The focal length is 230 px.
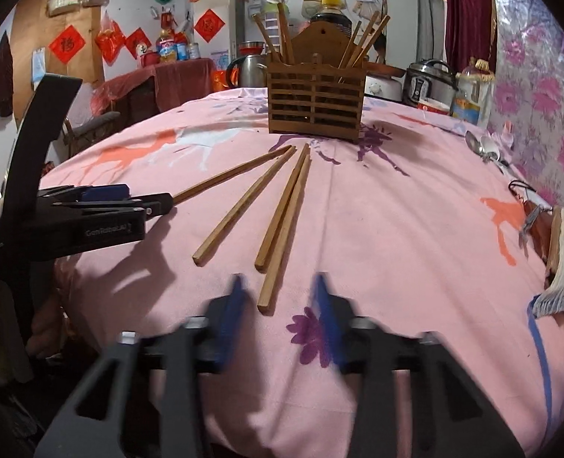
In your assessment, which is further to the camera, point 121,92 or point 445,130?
point 121,92

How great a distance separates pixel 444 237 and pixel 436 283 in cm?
5.5

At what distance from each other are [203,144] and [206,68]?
2.116 metres

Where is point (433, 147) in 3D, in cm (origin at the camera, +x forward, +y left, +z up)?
(31.6, -26.5, 14.1)

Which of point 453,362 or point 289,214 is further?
point 289,214

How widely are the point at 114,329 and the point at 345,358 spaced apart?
12.2cm

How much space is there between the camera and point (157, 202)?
0.162 m

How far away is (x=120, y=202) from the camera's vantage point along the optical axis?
0.392 feet

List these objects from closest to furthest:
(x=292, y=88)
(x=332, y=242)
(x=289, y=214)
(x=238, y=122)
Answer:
1. (x=332, y=242)
2. (x=289, y=214)
3. (x=292, y=88)
4. (x=238, y=122)

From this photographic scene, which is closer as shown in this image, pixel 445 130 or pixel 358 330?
pixel 358 330

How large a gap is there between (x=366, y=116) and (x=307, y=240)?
0.412m

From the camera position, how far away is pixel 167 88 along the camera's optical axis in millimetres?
1396

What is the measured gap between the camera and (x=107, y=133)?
1392mm

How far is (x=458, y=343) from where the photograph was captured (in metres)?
0.088

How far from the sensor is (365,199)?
19.3cm

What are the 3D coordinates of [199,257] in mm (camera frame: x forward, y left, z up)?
(140, 53, -19)

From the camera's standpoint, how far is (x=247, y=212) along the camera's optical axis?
0.601 ft

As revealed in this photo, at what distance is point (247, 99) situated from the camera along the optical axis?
23.47 inches

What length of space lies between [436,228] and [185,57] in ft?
7.337

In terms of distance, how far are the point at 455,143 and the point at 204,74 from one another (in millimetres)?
2197

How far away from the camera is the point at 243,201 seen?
0.191 metres

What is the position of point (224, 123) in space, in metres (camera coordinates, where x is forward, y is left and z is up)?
(0.358, 0.101, 0.182)

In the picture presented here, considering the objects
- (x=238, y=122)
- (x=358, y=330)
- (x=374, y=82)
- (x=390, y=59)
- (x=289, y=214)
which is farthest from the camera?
(x=390, y=59)
